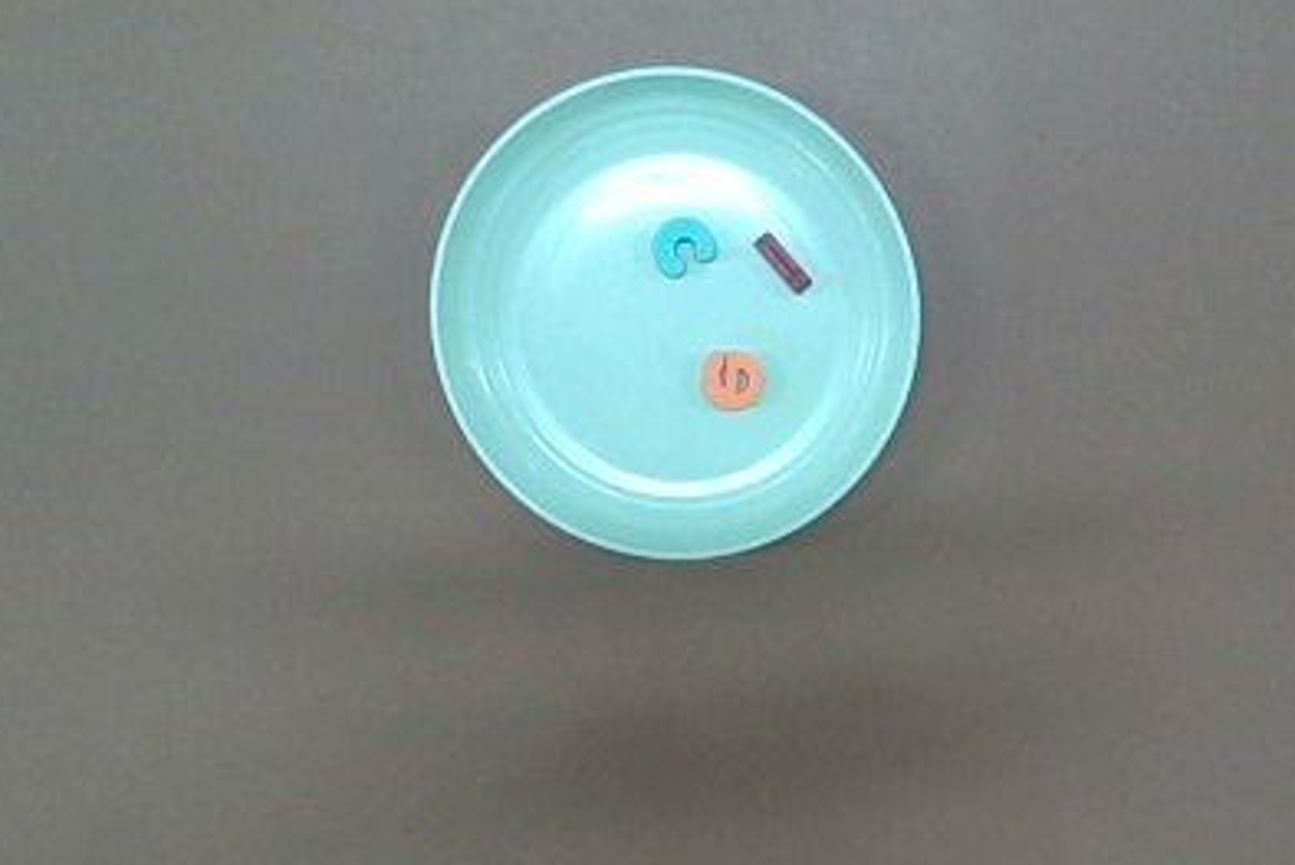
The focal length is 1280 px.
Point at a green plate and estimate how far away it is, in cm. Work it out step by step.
Position in the image: (583, 323)
Edges: (675, 70), (675, 557)
Size in the image = 557 - 70 = 487 px
Real size ≈ 19.6 cm
Distance from the camera = focal length × real size / size in the image = 1280 × 19.6 / 487 = 51.5 cm
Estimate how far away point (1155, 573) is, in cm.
57.4
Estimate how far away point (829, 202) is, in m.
0.521
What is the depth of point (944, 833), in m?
0.597
